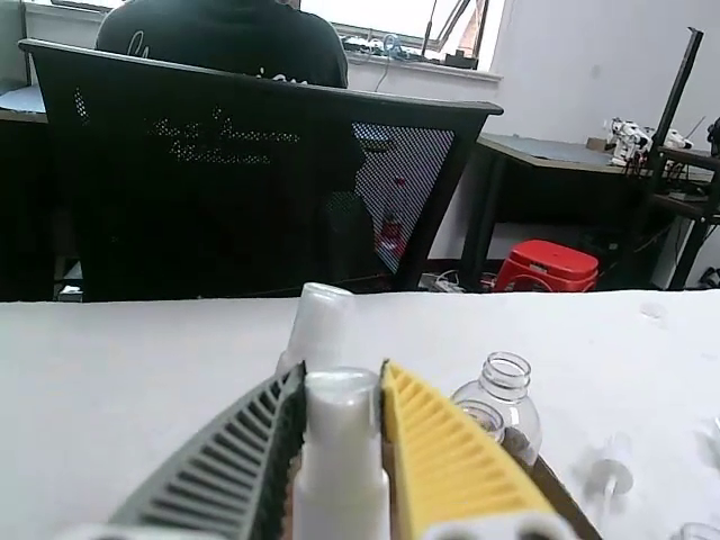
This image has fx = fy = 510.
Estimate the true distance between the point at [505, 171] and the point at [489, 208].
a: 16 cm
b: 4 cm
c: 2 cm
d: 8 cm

a

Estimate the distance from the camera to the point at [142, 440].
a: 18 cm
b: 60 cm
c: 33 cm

c

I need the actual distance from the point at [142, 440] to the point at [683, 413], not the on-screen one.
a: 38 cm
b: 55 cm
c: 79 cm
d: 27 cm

a

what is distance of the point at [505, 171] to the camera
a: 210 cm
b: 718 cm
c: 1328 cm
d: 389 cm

a

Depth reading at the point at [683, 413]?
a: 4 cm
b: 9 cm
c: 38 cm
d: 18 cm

c

